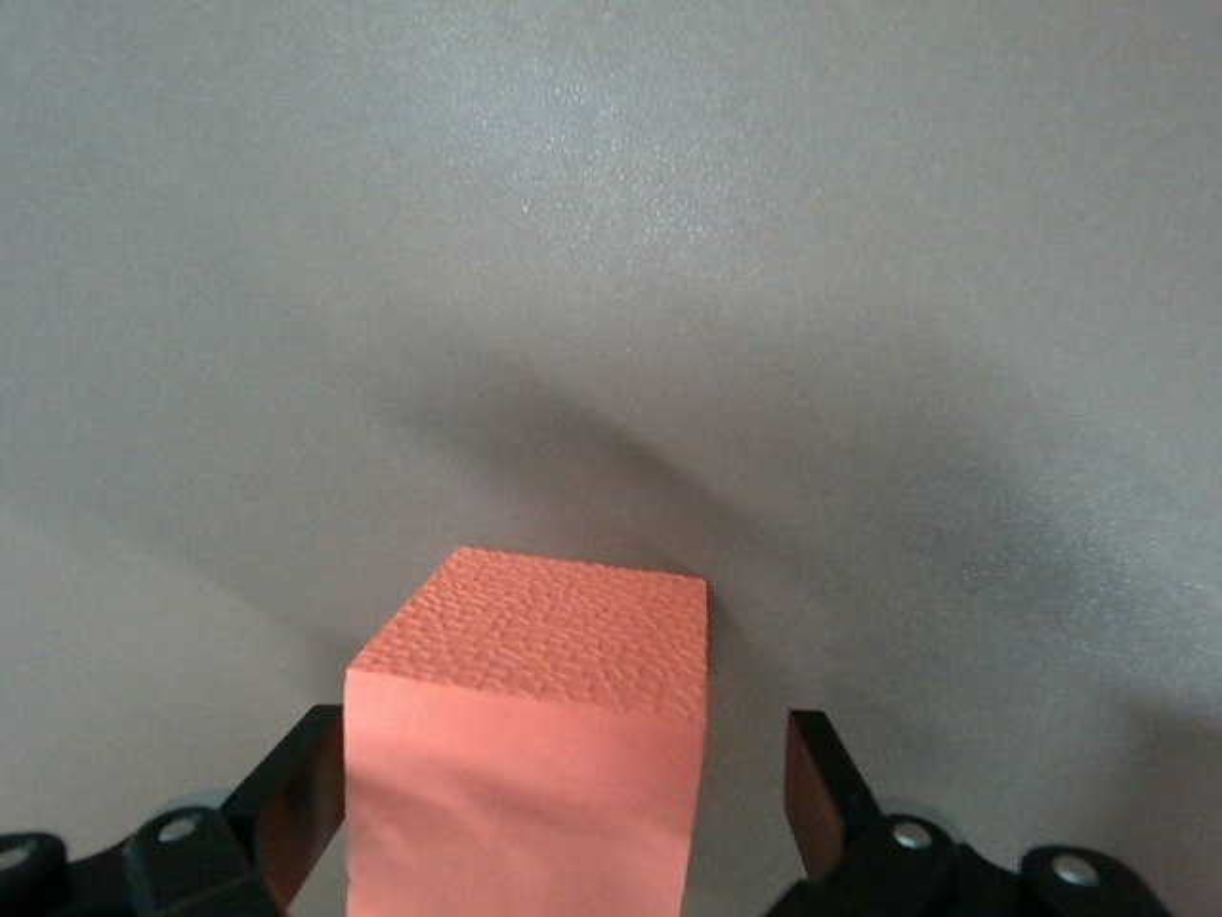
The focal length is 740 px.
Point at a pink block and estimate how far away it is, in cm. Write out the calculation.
Location: (524, 707)
Edges: (346, 732), (703, 732)
Size in pixels = 703 - 346 = 357 px
Actual size ≈ 6.1 cm
Depth = focal length * actual size / size in pixels = 740 * 6.1 / 357 = 12.6 cm
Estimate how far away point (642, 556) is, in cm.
17.7
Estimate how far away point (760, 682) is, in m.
0.181
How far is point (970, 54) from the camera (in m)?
0.146
